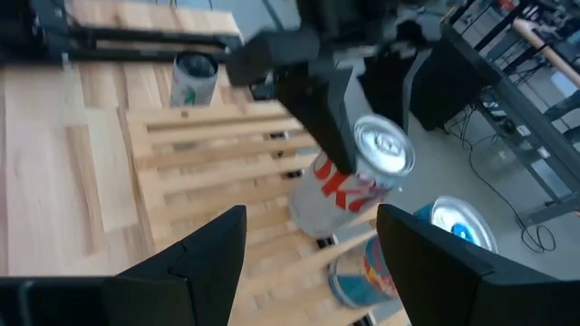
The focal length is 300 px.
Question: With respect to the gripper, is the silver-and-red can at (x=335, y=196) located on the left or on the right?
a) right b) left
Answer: a

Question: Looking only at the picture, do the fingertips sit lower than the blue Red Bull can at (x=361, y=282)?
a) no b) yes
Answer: a

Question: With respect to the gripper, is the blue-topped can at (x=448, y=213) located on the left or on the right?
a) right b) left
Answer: a

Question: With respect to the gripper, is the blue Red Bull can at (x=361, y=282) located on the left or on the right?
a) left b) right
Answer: b

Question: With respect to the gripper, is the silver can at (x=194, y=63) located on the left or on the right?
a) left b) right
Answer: a

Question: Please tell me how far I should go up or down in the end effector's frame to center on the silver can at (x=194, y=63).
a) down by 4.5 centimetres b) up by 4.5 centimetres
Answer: b

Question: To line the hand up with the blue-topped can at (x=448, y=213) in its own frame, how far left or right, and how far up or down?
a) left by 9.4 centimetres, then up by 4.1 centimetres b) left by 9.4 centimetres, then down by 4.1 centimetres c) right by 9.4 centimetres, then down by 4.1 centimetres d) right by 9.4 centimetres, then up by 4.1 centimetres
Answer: c

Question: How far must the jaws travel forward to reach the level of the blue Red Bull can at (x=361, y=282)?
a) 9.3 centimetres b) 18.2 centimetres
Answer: a

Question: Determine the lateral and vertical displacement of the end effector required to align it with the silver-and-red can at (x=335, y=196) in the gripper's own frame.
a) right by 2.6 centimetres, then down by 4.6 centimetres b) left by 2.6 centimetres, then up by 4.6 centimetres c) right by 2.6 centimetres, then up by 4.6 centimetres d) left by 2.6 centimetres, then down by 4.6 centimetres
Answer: a

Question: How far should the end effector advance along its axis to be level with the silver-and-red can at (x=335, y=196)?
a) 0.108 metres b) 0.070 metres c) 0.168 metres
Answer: a

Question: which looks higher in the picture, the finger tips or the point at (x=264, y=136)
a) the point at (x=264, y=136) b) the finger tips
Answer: a

